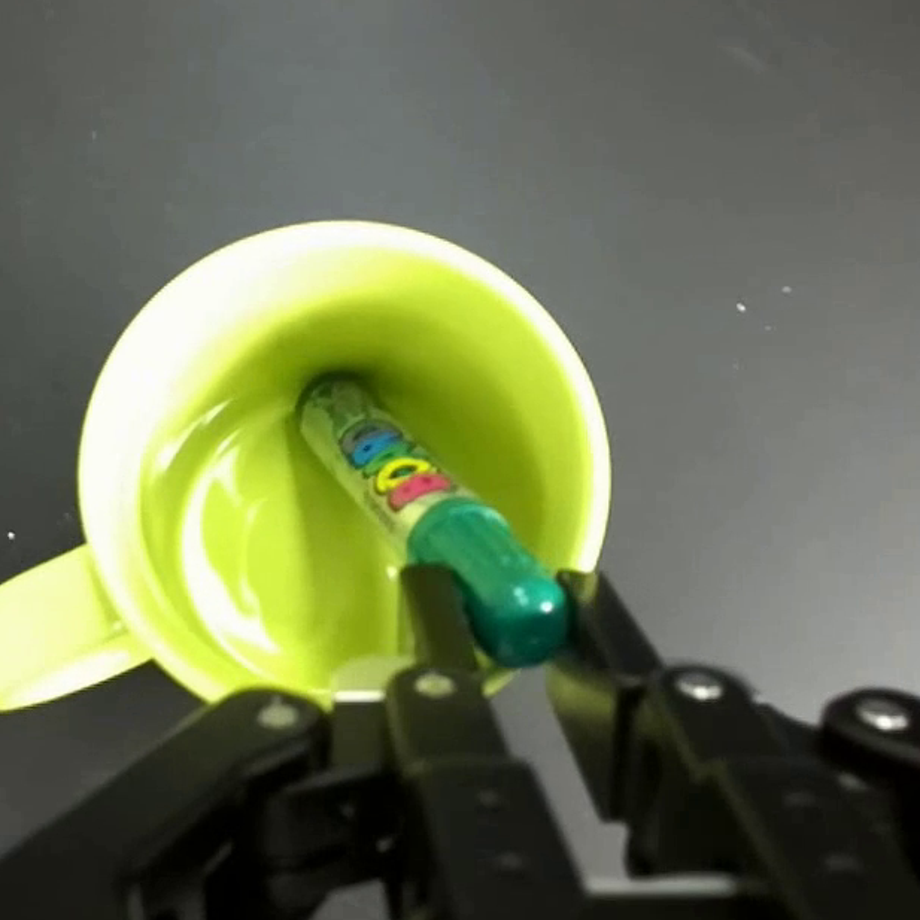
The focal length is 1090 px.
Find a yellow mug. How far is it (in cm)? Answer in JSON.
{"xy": [233, 295], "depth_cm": 20.0}
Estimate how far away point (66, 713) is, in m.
0.264
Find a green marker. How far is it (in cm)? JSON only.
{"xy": [495, 559], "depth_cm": 16.3}
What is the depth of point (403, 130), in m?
0.289
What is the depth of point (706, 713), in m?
0.123
